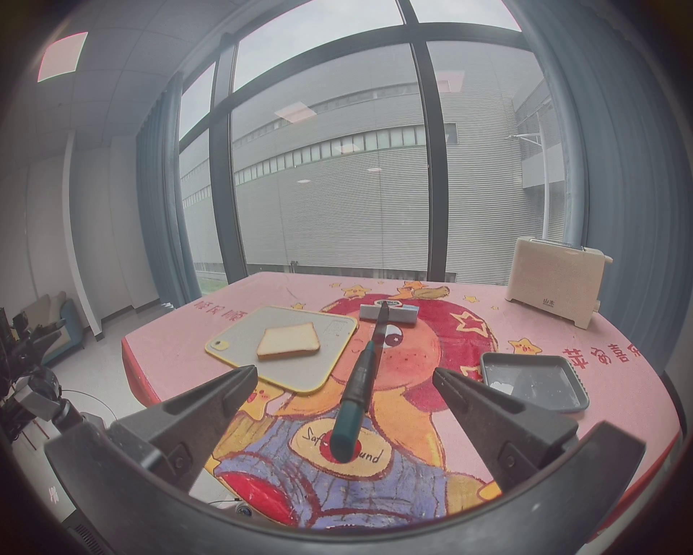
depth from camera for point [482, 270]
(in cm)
78.5 cm

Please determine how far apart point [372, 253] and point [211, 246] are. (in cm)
152.0 cm

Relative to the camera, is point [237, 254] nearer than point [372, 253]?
No

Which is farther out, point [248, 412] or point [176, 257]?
Point [176, 257]

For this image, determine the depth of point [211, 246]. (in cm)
154.3 cm

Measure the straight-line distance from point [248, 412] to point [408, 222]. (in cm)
93.9 cm

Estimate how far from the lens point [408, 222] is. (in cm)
89.1 cm

